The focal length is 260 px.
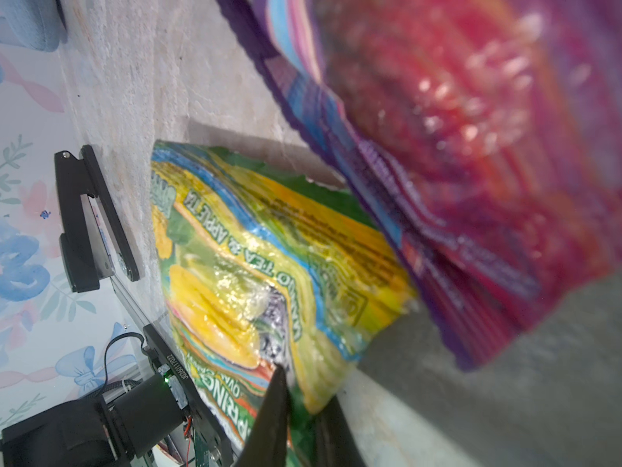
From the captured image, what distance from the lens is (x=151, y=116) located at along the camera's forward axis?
0.528ft

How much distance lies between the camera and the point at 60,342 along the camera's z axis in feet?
1.549

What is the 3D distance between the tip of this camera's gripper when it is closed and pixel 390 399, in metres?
0.033

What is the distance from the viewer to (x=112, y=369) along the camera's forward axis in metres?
0.557

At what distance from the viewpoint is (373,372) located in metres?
0.094

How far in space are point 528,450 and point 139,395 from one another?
339 millimetres

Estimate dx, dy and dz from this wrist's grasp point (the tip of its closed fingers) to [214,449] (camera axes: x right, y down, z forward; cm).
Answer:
(-9.6, 16.0, 17.4)

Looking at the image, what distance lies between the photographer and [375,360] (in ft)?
0.301

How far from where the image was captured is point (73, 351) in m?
0.494

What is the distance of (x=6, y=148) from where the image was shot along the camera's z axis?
0.354 meters

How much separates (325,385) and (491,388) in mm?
43

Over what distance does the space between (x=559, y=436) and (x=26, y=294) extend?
2.090 feet

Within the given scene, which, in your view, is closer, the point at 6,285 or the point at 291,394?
the point at 291,394

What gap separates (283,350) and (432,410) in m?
0.050

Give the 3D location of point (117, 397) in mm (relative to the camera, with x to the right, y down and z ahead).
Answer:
(-209, 166, 274)

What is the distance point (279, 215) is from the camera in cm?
7.3

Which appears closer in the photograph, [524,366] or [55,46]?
[524,366]

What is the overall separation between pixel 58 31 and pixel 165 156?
9.90 inches

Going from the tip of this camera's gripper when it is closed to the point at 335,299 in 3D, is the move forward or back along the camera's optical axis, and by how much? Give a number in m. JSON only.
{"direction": "back", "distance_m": 0.030}

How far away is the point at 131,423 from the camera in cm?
26.0

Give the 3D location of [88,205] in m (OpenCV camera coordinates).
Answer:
(-0.256, -0.030, 0.292)

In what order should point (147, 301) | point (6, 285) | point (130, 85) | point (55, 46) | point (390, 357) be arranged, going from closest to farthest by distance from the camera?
point (390, 357), point (130, 85), point (55, 46), point (147, 301), point (6, 285)

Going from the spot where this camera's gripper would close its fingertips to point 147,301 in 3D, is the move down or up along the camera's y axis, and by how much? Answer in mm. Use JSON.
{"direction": "down", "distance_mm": 30}

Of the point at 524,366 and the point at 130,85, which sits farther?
the point at 130,85

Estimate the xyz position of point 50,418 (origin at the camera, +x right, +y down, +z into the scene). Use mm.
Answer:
(-237, 158, 228)

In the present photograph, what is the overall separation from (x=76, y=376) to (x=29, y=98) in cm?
48.3

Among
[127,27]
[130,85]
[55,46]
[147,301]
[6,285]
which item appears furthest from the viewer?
[6,285]
